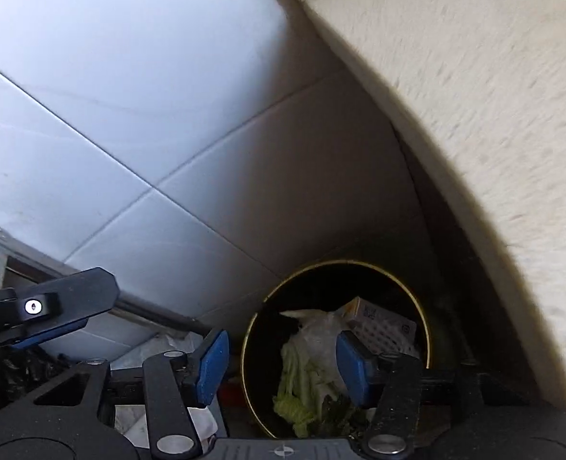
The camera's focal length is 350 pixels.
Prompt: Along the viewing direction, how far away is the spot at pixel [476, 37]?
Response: 122 millimetres

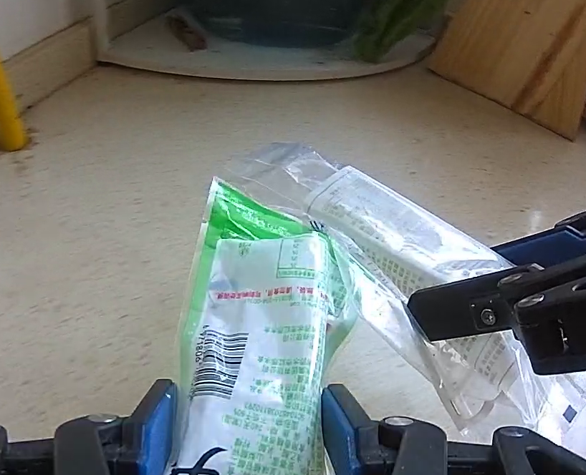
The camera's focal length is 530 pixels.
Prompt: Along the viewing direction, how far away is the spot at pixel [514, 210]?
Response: 344 millimetres

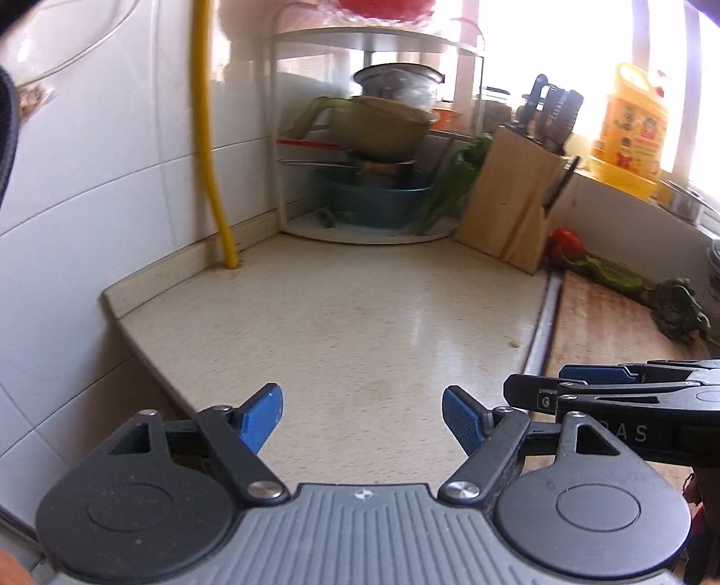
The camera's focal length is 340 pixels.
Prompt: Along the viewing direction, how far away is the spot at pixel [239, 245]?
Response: 492 millimetres

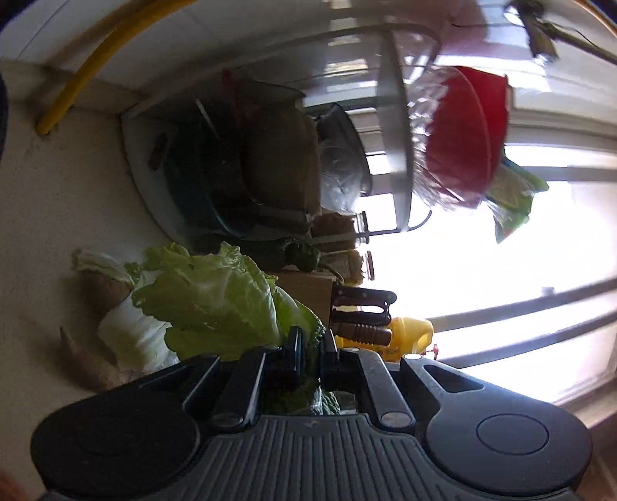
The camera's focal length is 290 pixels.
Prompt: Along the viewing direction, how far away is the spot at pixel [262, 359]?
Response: 89 millimetres

